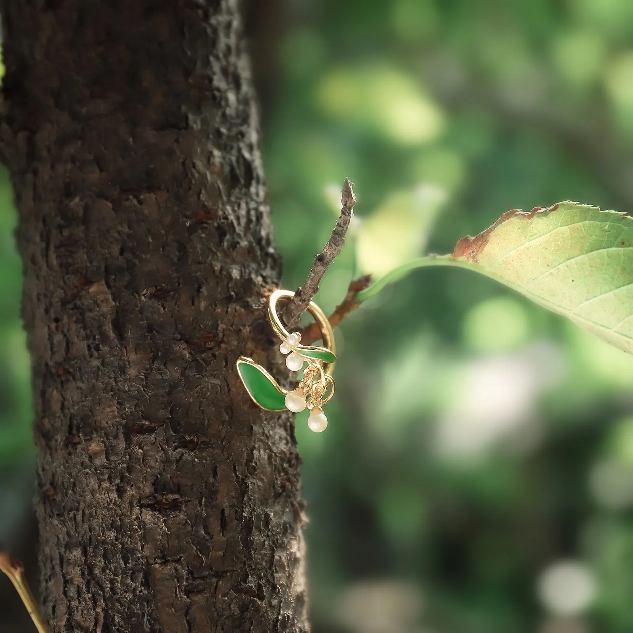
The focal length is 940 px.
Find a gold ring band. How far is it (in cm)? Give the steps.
Location: (317, 318)
Edges: (270, 298), (335, 349)
Apparent size = √((335 − 270)² + (349 − 298)²) = 83 px
Real size ≈ 2.0 cm
Distance from the camera = focal length × real size / apparent size = 940 × 2.0 / 83 = 22.7 cm
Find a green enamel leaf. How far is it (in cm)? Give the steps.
Location: (261, 385)
Edges: (238, 359), (282, 410)
Apparent size = √((282 − 238)² + (410 − 359)²) = 67 px
Real size ≈ 1.4 cm
Distance from the camera = focal length × real size / apparent size = 940 × 1.4 / 67 = 19.6 cm
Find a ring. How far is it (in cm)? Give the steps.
Location: (294, 362)
Edges: (293, 292), (293, 411)
Apparent size = 411 − 292 = 119 px
Real size ≈ 2.6 cm
Distance from the camera = focal length × real size / apparent size = 940 × 2.6 / 119 = 20.5 cm
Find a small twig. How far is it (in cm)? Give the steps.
Location: (322, 260)
Edges: (289, 327), (351, 184)
Apparent size = √((351 − 289)² + (327 − 184)²) = 156 px
Real size ≈ 3.2 cm
Distance from the camera = focal length × real size / apparent size = 940 × 3.2 / 156 = 19.3 cm
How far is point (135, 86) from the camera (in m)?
0.213
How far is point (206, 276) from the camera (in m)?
0.205
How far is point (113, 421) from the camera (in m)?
0.200
